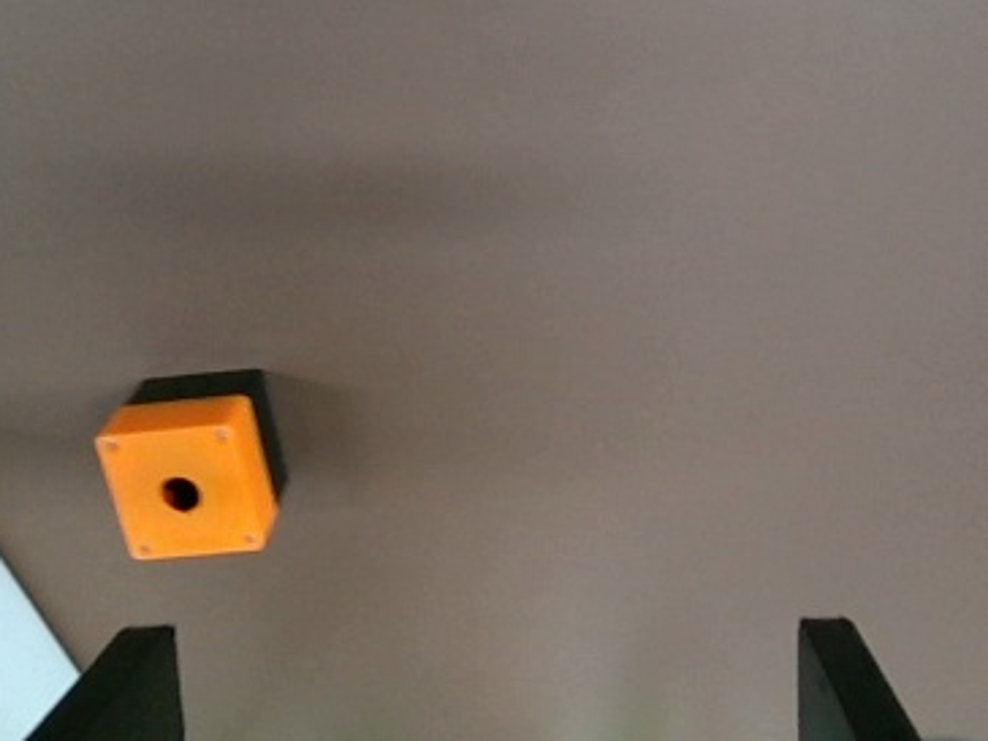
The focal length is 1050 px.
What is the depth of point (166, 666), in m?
0.149
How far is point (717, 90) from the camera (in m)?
0.535
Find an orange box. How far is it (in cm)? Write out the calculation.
Location: (183, 462)
Edges: (108, 486), (270, 469)
Span in pixels = sqrt((270 - 108)^2 + (486 - 469)^2) = 163 px
Real span: about 8.3 cm
Depth = focal length * real span / span in pixels = 1050 * 8.3 / 163 = 53.5 cm
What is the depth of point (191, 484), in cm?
56.6
